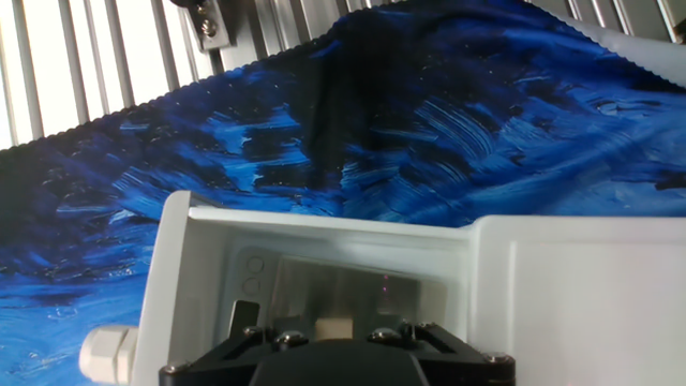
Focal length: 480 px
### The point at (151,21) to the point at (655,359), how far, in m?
Around 0.430 m.

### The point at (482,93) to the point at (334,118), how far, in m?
Around 0.129 m.

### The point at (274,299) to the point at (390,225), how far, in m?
Around 0.101 m.

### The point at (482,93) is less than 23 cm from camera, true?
No.

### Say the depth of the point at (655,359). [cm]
Roughly 19.6 cm from the viewpoint.

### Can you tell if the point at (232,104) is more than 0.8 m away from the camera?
No.

